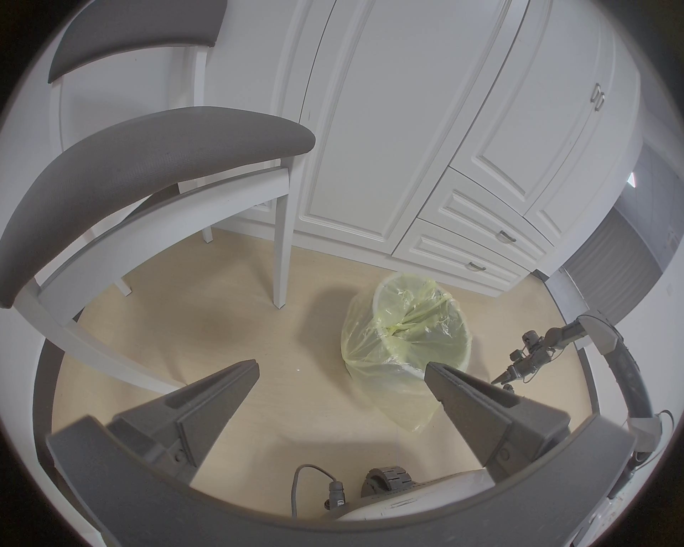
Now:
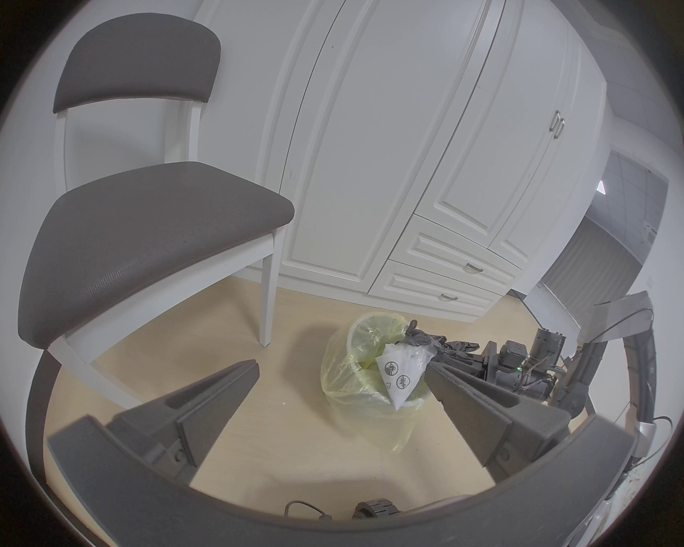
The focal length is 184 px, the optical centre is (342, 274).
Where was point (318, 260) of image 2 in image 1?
[339, 215]
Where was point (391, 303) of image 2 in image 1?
[415, 269]
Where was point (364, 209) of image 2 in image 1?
[394, 157]
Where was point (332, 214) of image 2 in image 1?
[356, 163]
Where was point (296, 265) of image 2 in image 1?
[315, 221]
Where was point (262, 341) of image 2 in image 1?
[277, 302]
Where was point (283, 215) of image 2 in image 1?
[301, 140]
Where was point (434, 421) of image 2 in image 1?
hidden
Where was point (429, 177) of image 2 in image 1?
[468, 127]
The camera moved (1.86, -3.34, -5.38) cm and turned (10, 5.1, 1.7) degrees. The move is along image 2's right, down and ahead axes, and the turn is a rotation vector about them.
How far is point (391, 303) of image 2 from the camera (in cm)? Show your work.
In image 1: (415, 269)
Lens distortion: small
With the camera's turn undone = (415, 269) rotated by (-10, -5.1, -1.7) degrees = (397, 299)
Shift in x = 397 - 391 = 6 px, too small to triangulate
Depth ≈ 81.7 cm
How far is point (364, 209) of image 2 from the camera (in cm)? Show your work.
In image 1: (394, 157)
Lens distortion: too large to triangulate
Depth ≈ 52.6 cm
